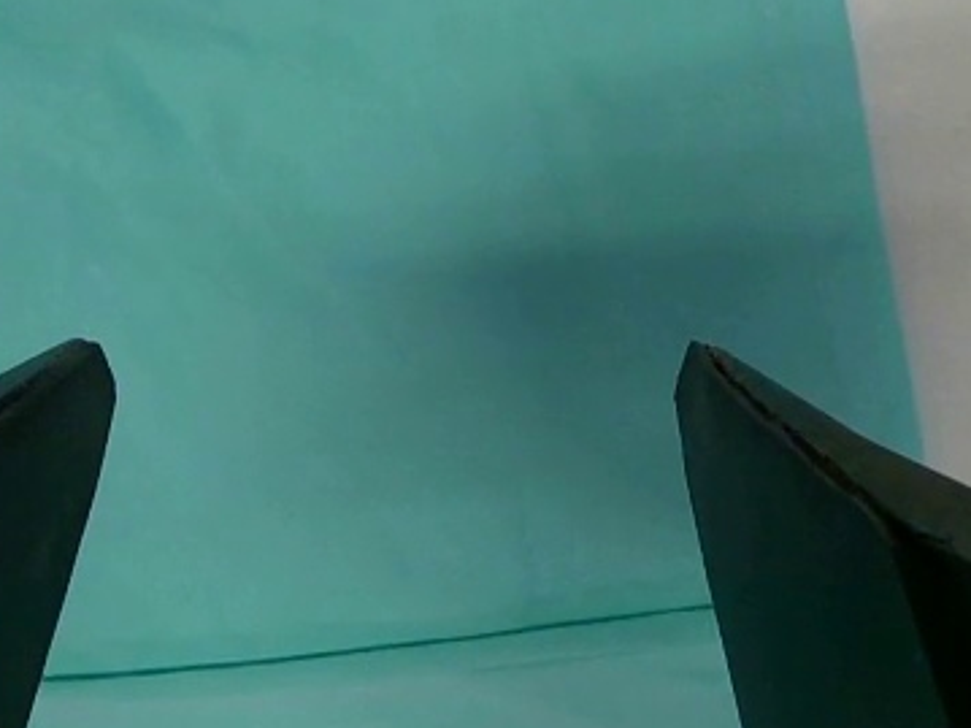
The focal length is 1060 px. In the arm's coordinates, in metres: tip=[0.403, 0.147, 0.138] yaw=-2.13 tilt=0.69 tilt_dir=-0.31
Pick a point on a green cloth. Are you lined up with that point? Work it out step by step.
Green cloth: pixel (396, 96)
Spot straight below the gripper: (506, 215)
Error right in the picture ≈ -0.028 m
Error up in the picture ≈ 0.028 m
Picture right, in the arm's axes = (cos(yaw), sin(yaw)) = (cos(-2.13), sin(-2.13)) = (-0.531, -0.848)
Picture up, in the arm's axes = (-sin(yaw), cos(yaw)) = (0.848, -0.531)
Move = error right · picture right + error up · picture up = -0.028 · (-0.531, -0.848) + 0.028 · (0.848, -0.531) = (0.039, 0.009) m
New position = tip + move = (0.403, 0.147) + (0.039, 0.009) = (0.442, 0.156) m
Distance to move = √(0.039² + 0.009²) = 0.040 m
Lined up (within 0.02 m)? 0.040 ≥ 0.02, so no
